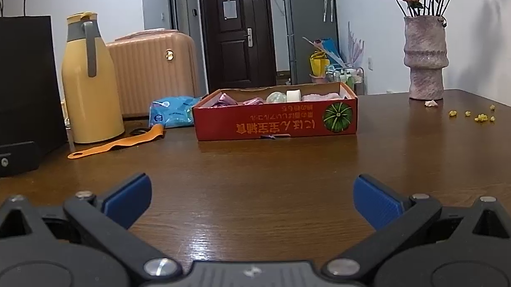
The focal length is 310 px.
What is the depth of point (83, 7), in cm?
295.2
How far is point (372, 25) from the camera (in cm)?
197.3
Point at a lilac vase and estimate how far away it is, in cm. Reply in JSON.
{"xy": [425, 49], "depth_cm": 75.3}
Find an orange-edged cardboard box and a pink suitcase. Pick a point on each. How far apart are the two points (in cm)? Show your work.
Orange-edged cardboard box: at (335, 117), depth ≈ 58.3 cm
Pink suitcase: at (156, 62), depth ≈ 84.0 cm
Gap in the image plane ≈ 45.3 cm
Depth gap = 84.0 - 58.3 = 25.7 cm
Distance = √(gap in the image plane² + depth gap²) = √(45.3² + 25.7²) = 52.1 cm
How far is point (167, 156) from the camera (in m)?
0.56
